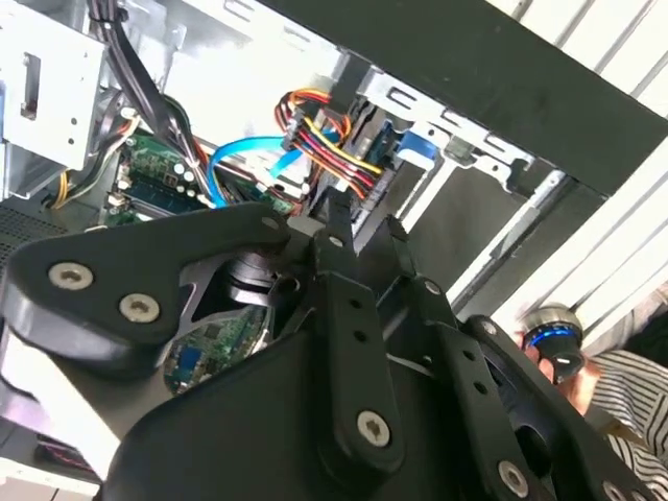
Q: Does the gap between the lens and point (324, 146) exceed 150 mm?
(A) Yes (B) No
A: (A)
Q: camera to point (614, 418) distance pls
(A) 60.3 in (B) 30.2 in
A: (B)
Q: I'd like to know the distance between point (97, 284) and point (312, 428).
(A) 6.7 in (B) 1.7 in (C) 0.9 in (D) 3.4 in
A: (B)
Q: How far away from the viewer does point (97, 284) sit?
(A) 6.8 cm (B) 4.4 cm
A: (A)
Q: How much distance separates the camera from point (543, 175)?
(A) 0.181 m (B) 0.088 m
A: (A)
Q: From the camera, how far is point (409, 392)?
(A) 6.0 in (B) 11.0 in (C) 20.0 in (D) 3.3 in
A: (D)
